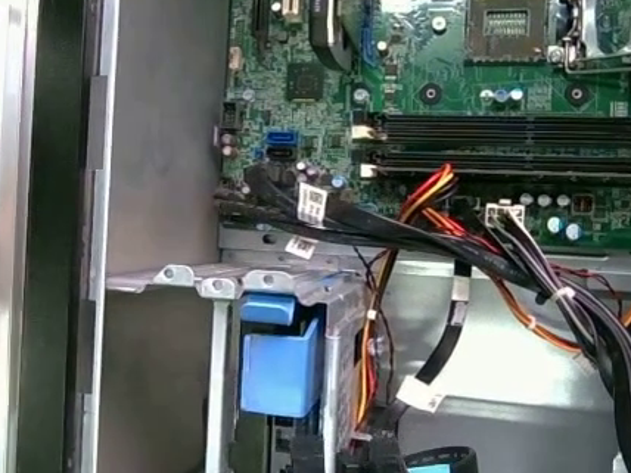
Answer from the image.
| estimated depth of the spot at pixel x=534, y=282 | 25.2 cm. |
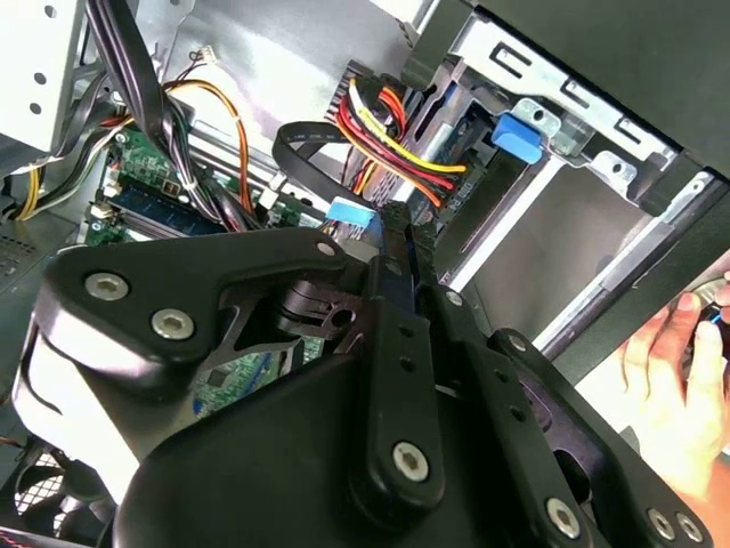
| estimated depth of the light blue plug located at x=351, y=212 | 15.1 cm. |
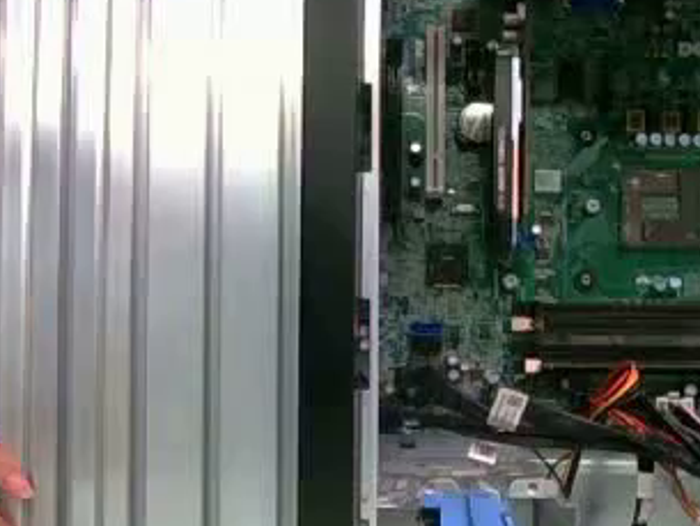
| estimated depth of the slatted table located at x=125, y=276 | 50.1 cm. |
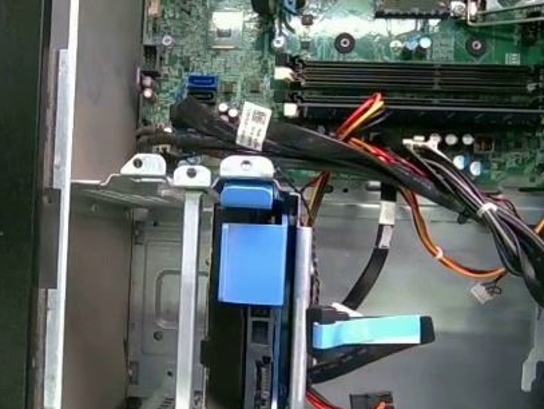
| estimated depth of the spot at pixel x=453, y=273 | 32.5 cm. |
